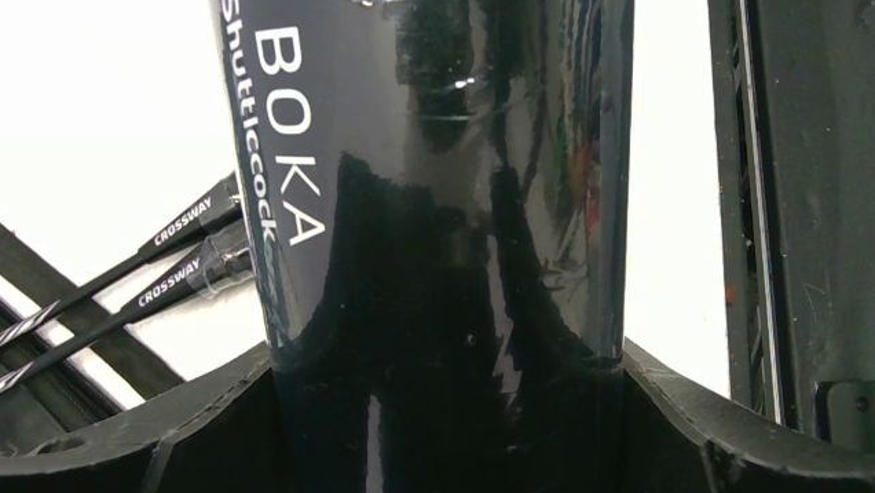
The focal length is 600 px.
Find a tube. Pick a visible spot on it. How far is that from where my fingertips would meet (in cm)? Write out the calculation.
Where the fingertips would meet: at (457, 334), depth ~ 14.9 cm
Tube: at (427, 44), depth ~ 6.9 cm
Forward = object depth - fingertip depth = 6.9 - 14.9 = -8.0 cm
Right of the fingertips ~ -0.1 cm
Down from the fingertips ~ -4.2 cm
Total distance = sqrt(forward**2 + right**2 + down**2) = sqrt((-8.0)**2 + (-0.1)**2 + (-4.2)**2) = 9.0 cm
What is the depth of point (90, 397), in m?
0.266
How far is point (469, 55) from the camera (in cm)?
6.9
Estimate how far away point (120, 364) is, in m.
0.270
